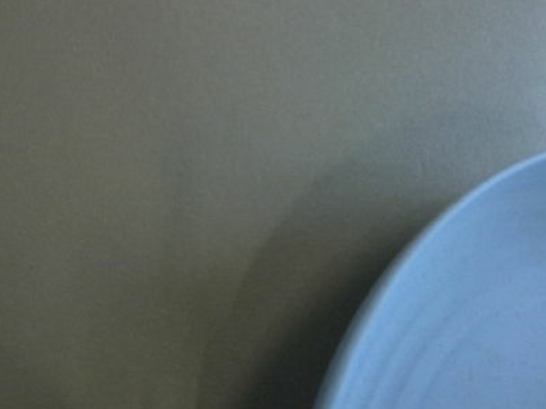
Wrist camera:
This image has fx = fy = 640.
I want to know how far point (340, 322) is from point (268, 119). In millimetres, please. Digits only. 61
I want to know how far point (290, 200) is from point (227, 27). In millimetres, please. Digits only. 52
I want to know how far point (426, 247) is from point (500, 218). In millimetres, please. Digits only. 31
From this vantage point, how far off is point (500, 218), in millimetres? Digits only. 196
So how far away from us is point (430, 117) in this picture, in millimetres? Digits only. 208
i need the depth for point (290, 200)
In millimetres, please. Digits only. 184
distance from camera to point (426, 247), in millimetres? Digits only. 180
